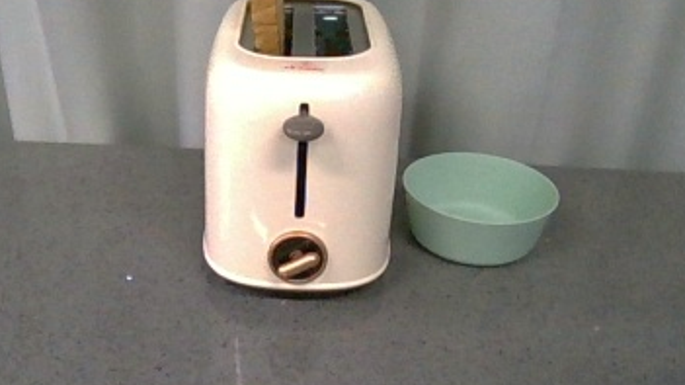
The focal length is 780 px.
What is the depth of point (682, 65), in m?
0.70
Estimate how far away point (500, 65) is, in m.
0.70
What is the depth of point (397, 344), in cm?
51.1
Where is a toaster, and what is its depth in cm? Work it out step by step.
Position in the image: (303, 124)
Endpoints: (205, 142), (396, 144)
Span in the image = sqrt((396 - 205)^2 + (144 - 142)^2) = 191 px
Real span: about 12.3 cm
Distance = focal length * real span / span in the image = 780 * 12.3 / 191 = 50.2 cm
